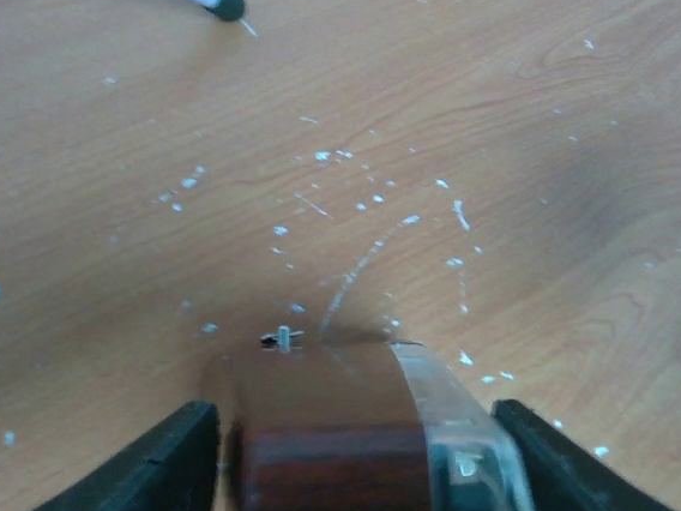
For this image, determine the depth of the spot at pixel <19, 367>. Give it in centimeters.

It's 23.1 centimeters away.

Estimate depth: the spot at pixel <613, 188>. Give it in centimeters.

The spot at pixel <613, 188> sits about 33.2 centimeters away.

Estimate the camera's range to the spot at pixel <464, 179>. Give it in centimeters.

Its depth is about 31.0 centimeters.

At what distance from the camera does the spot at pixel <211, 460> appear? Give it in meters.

I'd estimate 0.096 meters.

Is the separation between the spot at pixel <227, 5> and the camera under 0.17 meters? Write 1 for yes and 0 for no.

0

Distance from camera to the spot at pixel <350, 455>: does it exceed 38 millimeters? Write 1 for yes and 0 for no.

1

